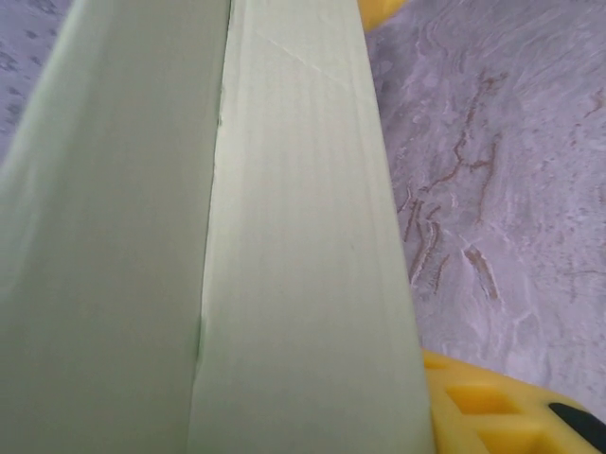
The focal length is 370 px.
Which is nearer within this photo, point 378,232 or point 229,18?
point 378,232

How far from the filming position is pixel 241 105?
0.268 feet

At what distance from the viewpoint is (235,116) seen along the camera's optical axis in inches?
3.14

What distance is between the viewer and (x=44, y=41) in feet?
1.71

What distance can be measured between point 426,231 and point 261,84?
11.2 centimetres

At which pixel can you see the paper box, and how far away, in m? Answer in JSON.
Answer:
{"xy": [303, 237], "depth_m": 0.070}

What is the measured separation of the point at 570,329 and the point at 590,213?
0.05 metres

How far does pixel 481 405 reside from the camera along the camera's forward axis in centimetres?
6.8

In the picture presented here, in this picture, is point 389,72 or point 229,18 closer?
point 229,18

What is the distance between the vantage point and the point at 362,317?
0.07 metres

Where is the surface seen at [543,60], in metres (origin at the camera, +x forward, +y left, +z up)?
(0.180, -0.116, 0.082)

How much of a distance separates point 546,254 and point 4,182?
16.1cm

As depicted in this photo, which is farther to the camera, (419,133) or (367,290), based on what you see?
(419,133)

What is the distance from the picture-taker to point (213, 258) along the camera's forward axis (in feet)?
0.21

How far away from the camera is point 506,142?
0.559 ft

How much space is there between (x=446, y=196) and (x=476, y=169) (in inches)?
0.72

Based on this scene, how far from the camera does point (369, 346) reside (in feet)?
0.21

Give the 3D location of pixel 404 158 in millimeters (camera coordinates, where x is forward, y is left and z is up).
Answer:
(195, -51, 36)
